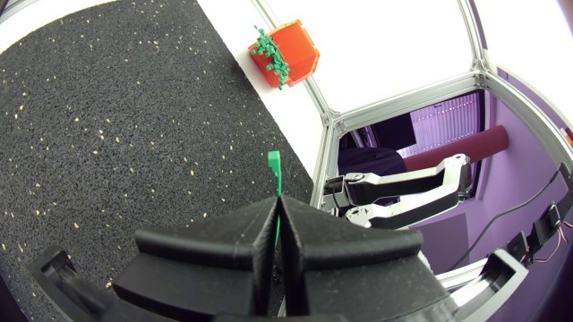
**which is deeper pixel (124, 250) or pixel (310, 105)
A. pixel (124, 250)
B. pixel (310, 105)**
B

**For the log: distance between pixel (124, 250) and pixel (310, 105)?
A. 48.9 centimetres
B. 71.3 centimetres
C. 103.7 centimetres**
B

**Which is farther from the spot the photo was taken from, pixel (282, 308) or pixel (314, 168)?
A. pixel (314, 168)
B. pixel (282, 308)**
A

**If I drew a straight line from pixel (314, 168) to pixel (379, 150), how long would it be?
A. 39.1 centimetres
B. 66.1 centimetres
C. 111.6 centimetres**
B

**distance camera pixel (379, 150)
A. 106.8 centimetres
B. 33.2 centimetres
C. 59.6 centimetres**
A

